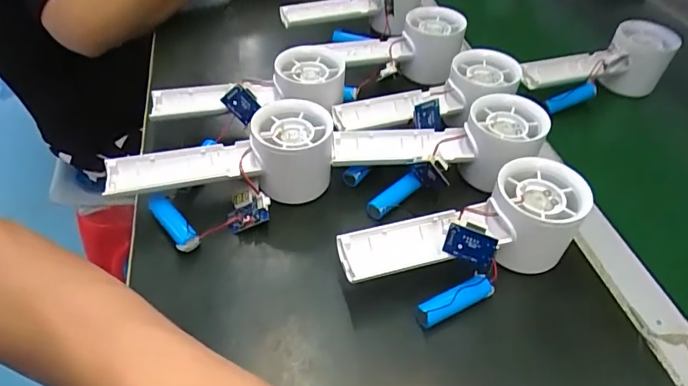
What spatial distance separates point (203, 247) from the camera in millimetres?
332

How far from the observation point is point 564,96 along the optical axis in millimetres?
467

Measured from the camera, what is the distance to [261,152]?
1.080 feet

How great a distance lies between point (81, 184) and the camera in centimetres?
76.2

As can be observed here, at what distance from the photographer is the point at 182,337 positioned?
0.230m

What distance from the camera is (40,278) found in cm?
24.5

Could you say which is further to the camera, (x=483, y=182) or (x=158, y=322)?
(x=483, y=182)

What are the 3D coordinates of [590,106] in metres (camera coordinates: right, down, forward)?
(0.264, -0.093, 0.515)

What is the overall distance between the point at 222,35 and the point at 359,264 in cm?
41.6

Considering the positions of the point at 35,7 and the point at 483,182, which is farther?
the point at 35,7

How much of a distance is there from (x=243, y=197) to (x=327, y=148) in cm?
6.7

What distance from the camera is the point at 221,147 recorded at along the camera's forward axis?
352mm

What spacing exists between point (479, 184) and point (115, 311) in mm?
267

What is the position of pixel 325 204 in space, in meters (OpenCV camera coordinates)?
(-0.014, 0.009, 0.361)

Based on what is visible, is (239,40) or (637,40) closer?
(637,40)

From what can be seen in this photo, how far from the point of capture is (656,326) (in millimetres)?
302

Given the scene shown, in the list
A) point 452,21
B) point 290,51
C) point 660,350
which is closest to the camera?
point 660,350

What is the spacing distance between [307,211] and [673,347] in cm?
25.0

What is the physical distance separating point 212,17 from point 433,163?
0.390 m

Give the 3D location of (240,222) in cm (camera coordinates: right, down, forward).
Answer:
(-7.2, 2.0, 33.3)

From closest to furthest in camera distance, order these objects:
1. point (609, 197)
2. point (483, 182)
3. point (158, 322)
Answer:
point (158, 322), point (483, 182), point (609, 197)

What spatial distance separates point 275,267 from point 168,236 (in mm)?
77

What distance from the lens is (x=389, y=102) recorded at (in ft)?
1.375
